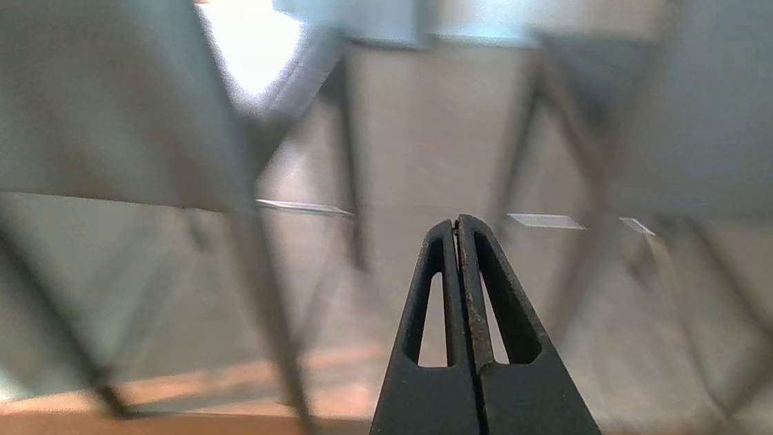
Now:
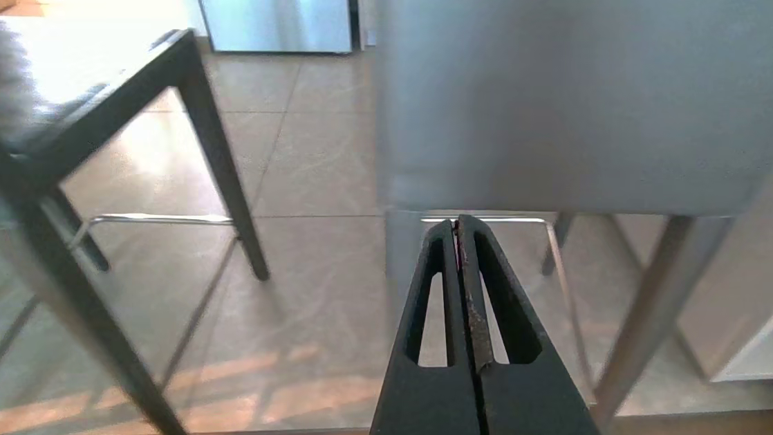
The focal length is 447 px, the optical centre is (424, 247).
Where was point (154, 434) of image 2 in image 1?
[275, 415]
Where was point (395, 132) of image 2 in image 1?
[639, 146]
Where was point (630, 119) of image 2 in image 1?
out of view
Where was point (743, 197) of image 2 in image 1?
out of view
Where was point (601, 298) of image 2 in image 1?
[694, 307]
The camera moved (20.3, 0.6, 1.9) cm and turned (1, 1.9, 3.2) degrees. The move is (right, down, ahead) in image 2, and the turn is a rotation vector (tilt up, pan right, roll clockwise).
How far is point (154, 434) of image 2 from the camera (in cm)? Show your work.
Same point in image 1: (275, 415)
Lens distortion: small
With the camera's turn undone = (275, 415) rotated by (-1, -1.9, -3.2) degrees = (267, 435)
Shift in x = 267 - 154 = 113 px
Pixels from centre = 267 - 424 = -157 px
Depth = (focal length · move right - pixels from centre · move ahead) / shift = (447 · 20.3 - (-157) · 1.9) / 113 = (9074.1 - (-298.3)) / 113 = 9372.4 / 113 = 82.9 cm
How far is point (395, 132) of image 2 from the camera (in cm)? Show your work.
Same point in image 1: (639, 146)
Lens distortion: small
With the camera's turn undone = (639, 146) rotated by (-1, -1.9, -3.2) degrees = (615, 144)
Shift in x = 615 - 395 = 220 px
Pixels from centre = 615 - 424 = 191 px
Depth = (focal length · move right - pixels from centre · move ahead) / shift = (447 · 20.3 - 191 · 1.9) / 220 = (9074.1 - 362.9) / 220 = 8711.2 / 220 = 39.6 cm
